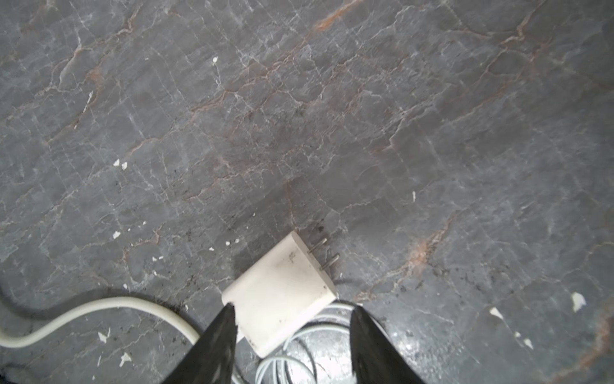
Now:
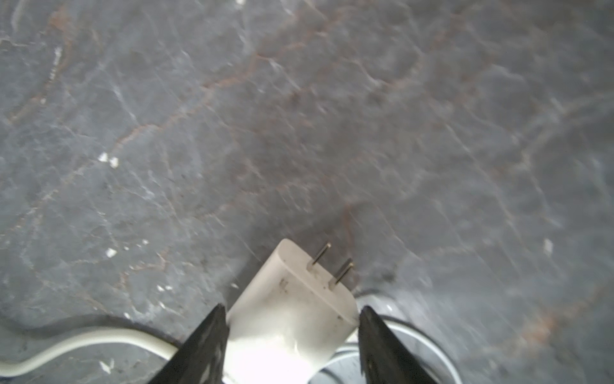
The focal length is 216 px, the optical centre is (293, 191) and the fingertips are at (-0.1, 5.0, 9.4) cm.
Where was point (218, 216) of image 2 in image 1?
[199, 197]
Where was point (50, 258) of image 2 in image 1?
[64, 245]
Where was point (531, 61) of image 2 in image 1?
[384, 87]
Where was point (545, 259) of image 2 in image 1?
[414, 204]
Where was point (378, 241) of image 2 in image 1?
[310, 203]
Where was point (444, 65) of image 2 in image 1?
[337, 91]
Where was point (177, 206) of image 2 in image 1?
[170, 193]
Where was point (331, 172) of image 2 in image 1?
[276, 160]
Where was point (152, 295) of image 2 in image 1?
[147, 266]
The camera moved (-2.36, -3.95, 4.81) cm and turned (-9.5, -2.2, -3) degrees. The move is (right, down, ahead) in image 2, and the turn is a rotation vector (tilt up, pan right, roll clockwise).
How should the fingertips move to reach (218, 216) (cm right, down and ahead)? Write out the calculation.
Match in image 1: (199, 197)
Lens distortion: small
With the camera's turn undone = (199, 197) rotated by (9.5, 2.2, 3) degrees = (209, 156)
Disparity in y = 156 - 216 = -60 px
Pixels from centre = 156 - 191 = -35 px
Depth = (focal length × move down - pixels from centre × move ahead) / disparity = (216 × (-3.95) - (-35) × 4.81) / (-60) = (-853.2 - (-168.35)) / (-60) = -684.85 / (-60) = 11.4 cm
Right of the camera = (x - centre x) × depth / focal length = (218 - 293) × 11.4 / 216 = -4.0 cm
Down from the camera = (y - centre y) × depth / focal length = (216 - 191) × 11.4 / 216 = 1.3 cm
From the fingertips = (right, down, depth) - fingertips = (-4.0, 1.3, 11.4) - (-0.1, 5.0, 9.4) = (-3.9, -3.7, 2.0) cm
Between the fingers? no
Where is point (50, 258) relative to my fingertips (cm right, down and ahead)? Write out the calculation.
Match in image 1: (64, 245)
Lens distortion: small
With the camera's turn undone = (64, 245) rotated by (9.5, 2.2, 3) degrees = (84, 196)
Disparity in y = 196 - 258 = -62 px
Pixels from centre = 196 - 191 = 5 px
Depth = (focal length × move down - pixels from centre × move ahead) / disparity = (216 × (-3.95) - 5 × 4.81) / (-62) = (-853.2 - 24.05) / (-62) = -877.25 / (-62) = 14.1 cm
Right of the camera ≈ -16.0 cm
Down from the camera ≈ 4.1 cm
From the fingertips = (right, down, depth) - fingertips = (-16.0, 4.1, 14.1) - (-0.1, 5.0, 9.4) = (-15.9, -0.9, 4.7) cm
Between the fingers? no
